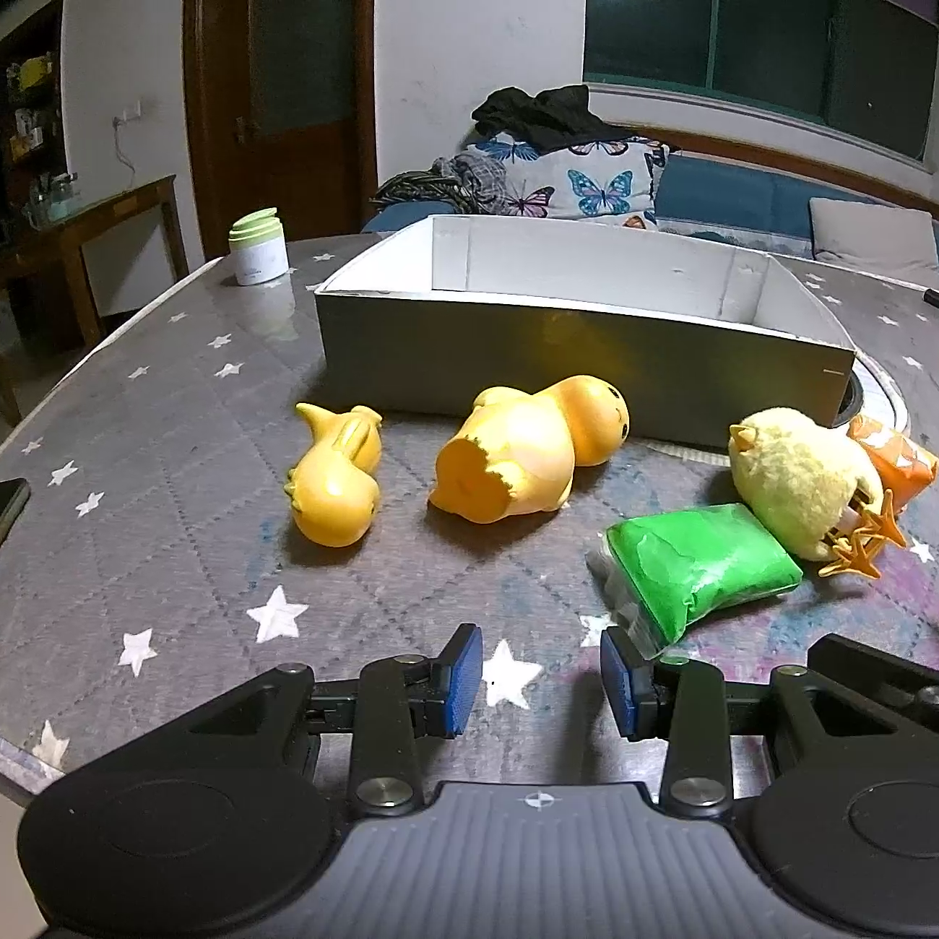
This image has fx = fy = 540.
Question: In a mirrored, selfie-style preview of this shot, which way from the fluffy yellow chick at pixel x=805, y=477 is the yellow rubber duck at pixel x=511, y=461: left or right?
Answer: right

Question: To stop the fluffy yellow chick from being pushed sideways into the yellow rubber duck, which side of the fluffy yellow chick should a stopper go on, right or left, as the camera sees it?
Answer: left

